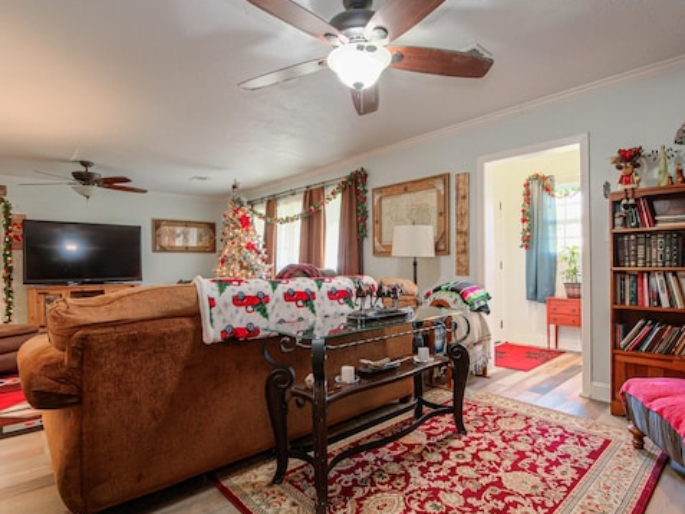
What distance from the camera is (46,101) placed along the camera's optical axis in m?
3.43

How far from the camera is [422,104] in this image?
3.39 metres

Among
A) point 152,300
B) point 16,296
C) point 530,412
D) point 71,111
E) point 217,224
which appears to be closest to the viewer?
point 152,300

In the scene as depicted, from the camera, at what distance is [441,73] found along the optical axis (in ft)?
7.16

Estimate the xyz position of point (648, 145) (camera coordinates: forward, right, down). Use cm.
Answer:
(268, 224, -81)

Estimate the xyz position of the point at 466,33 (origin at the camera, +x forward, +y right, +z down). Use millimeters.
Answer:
(2315, 757, -1356)

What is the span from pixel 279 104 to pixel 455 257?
225 cm

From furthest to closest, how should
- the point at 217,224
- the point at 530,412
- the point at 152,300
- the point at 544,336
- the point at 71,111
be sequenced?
the point at 217,224, the point at 544,336, the point at 71,111, the point at 530,412, the point at 152,300

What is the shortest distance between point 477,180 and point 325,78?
177cm

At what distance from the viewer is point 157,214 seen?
24.7 ft

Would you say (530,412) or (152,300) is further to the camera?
(530,412)

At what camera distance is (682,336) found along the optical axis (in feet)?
7.74

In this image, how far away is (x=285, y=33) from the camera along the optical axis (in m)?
2.37

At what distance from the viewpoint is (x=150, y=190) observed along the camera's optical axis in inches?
287

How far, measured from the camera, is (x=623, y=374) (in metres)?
2.55

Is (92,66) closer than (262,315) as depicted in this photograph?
No

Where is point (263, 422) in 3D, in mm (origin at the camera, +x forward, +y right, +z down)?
(2074, -412, 883)

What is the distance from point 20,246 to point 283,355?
237 inches

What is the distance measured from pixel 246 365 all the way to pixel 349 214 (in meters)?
3.33

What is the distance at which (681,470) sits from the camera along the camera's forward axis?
184 centimetres

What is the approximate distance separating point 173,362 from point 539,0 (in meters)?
2.58

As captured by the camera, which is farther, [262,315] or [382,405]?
[382,405]

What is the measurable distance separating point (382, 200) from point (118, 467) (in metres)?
3.72
